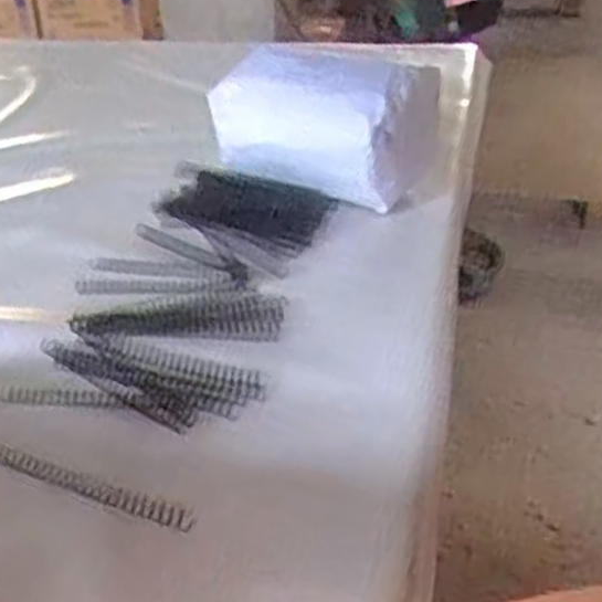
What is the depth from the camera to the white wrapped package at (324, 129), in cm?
85.9
